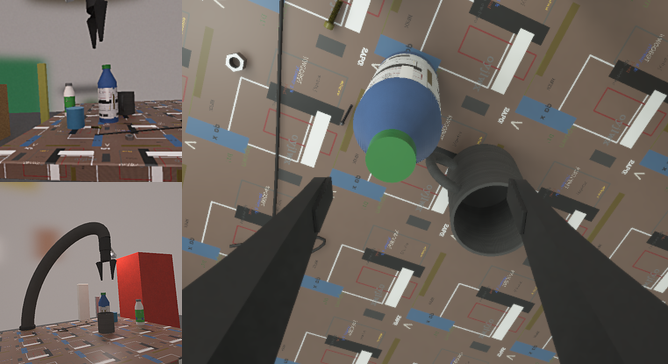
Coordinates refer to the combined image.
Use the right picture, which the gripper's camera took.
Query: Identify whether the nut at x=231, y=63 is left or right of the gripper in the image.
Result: left
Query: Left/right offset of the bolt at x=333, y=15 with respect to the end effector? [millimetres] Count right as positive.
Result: -82
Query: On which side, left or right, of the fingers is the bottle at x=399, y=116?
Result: left
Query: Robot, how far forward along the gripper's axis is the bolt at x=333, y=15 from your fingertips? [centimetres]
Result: 25.4
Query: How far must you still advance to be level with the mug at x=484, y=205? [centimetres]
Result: 25.3
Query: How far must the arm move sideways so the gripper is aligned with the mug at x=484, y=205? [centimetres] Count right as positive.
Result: 7.1
